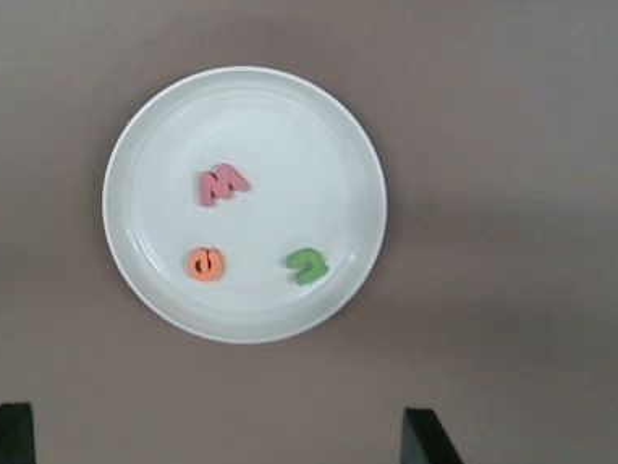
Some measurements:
how much further does the gripper need to advance to be level with the plate at (245, 165)
Tell me briefly.

About 11.6 inches.

Give the vertical distance between the gripper's pointing direction and the plate at (245, 165) in the hand-mounted camera view. Answer in a sentence.

The plate at (245, 165) is 1.8 inches up.

